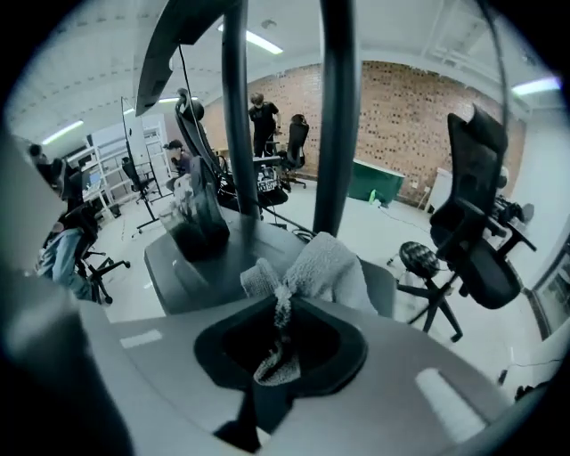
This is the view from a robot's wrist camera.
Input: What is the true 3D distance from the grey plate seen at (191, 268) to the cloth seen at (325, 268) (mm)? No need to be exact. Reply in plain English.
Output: The grey plate seen at (191, 268) and the cloth seen at (325, 268) are 212 mm apart.
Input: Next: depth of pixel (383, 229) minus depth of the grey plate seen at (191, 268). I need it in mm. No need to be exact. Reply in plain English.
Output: From the camera, pixel (383, 229) is more distant than the grey plate seen at (191, 268) by 1170 mm.
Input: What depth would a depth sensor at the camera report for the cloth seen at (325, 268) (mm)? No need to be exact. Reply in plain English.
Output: The cloth seen at (325, 268) is at a depth of 102 mm.
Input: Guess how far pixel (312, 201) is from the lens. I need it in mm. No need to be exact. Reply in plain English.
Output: From the viewpoint of this photo, pixel (312, 201) is 1985 mm away.
